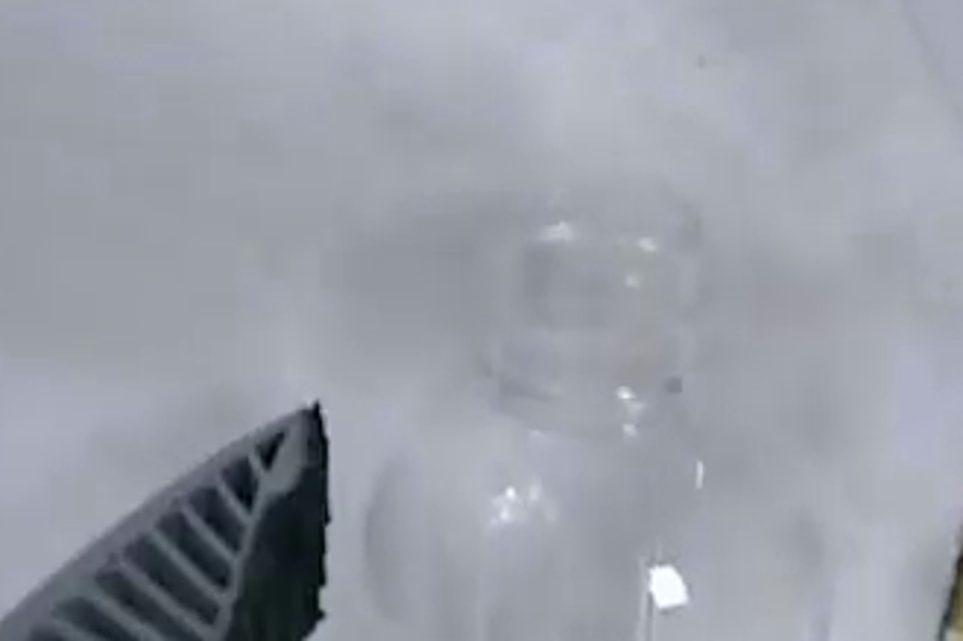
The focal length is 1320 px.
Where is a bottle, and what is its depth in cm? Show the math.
Position in the image: (610, 604)
Edge pixels: (395, 621), (809, 541)
Size in the image = √((809 − 395)² + (621 − 541)²) = 422 px
Actual size ≈ 4.7 cm
Distance = focal length × actual size / size in the image = 1320 × 4.7 / 422 = 14.7 cm
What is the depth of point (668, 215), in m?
0.13
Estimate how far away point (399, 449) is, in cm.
13.9
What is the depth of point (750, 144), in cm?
12.4
